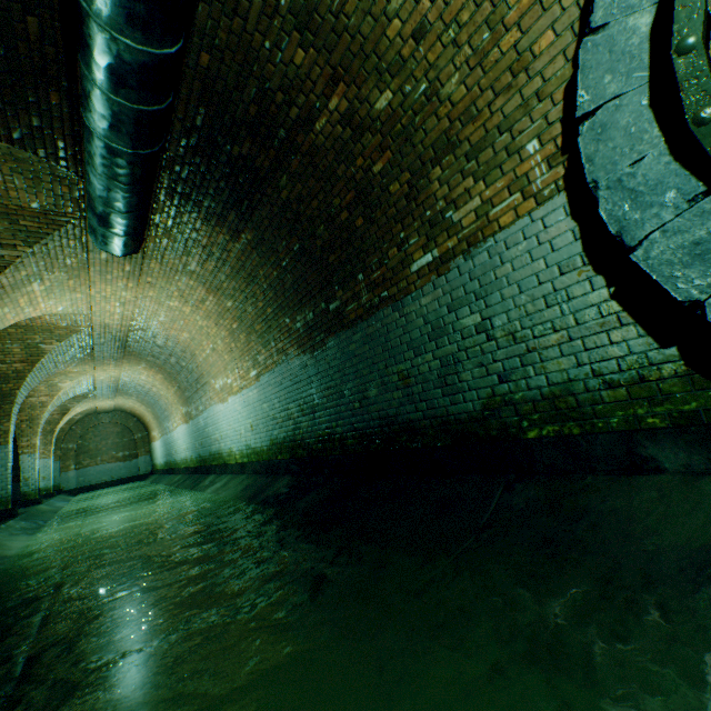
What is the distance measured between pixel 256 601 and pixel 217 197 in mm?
4942

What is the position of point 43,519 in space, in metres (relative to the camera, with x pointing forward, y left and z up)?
(9.14, 8.01, -4.21)

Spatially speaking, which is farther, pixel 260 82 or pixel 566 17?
pixel 260 82

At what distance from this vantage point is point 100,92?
109 inches

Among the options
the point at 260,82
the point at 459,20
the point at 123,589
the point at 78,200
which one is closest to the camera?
the point at 459,20

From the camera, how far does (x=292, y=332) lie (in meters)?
5.88

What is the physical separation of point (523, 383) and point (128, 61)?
12.3ft

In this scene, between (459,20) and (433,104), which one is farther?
(433,104)

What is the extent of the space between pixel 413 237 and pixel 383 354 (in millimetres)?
1329

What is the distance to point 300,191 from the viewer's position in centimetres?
447

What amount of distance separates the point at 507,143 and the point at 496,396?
78.4 inches

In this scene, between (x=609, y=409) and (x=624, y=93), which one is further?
(x=609, y=409)

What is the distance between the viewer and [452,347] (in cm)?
333

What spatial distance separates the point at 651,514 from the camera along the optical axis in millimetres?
1837

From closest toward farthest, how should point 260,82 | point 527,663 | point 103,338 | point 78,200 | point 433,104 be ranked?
point 527,663 < point 433,104 < point 260,82 < point 78,200 < point 103,338

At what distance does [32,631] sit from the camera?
97.7 inches

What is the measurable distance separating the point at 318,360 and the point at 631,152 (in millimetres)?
4132

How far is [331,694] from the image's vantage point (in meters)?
1.51

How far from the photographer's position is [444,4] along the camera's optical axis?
2.65 meters

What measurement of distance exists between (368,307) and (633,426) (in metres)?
2.79

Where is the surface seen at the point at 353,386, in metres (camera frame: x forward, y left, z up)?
(4.64, 0.02, -0.40)

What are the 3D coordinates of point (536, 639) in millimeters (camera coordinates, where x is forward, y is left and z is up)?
(1406, -714, -1123)

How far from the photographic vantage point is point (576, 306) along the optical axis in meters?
2.47
